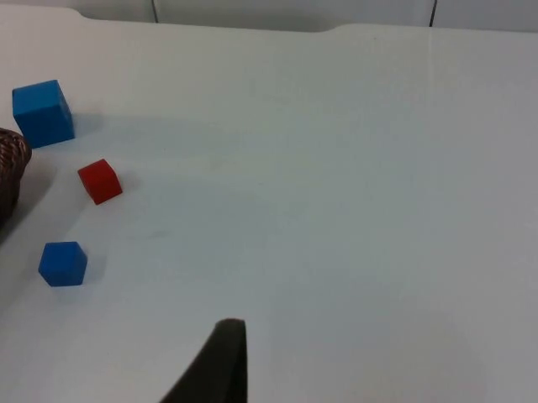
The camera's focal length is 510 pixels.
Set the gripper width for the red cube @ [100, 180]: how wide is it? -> Approximately 3.1 cm.
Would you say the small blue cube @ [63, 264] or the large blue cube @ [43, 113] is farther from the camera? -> The large blue cube.
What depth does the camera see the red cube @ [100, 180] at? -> Approximately 50.8 cm.
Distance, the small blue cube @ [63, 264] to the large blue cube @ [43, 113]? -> Approximately 19.8 cm.
